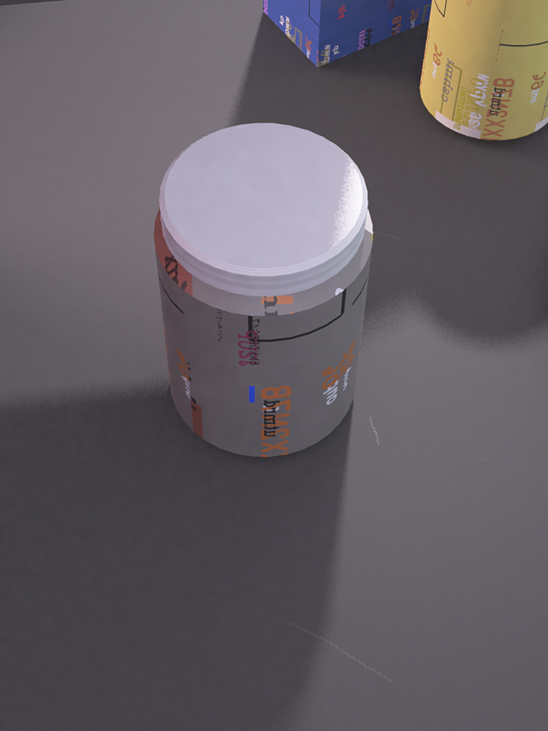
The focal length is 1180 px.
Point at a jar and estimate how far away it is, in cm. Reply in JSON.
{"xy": [262, 285], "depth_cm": 40.6}
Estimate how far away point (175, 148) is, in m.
0.606
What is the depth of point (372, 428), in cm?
50.9
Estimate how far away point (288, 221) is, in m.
0.413
